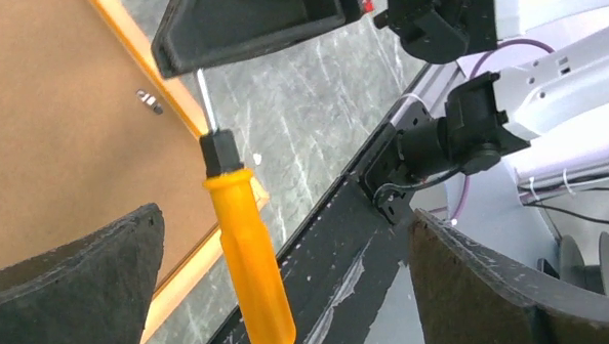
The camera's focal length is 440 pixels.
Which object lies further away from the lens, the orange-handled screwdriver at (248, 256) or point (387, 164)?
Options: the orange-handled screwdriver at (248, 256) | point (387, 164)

point (387, 164)

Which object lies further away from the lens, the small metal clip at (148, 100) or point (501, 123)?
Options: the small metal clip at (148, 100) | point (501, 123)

point (501, 123)

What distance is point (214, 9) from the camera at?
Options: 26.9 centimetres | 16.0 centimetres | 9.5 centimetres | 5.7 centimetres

16.0 centimetres

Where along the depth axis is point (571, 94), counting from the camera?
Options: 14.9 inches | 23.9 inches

14.9 inches

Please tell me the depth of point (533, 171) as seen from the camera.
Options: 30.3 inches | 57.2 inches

30.3 inches

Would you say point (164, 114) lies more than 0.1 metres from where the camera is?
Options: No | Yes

Yes

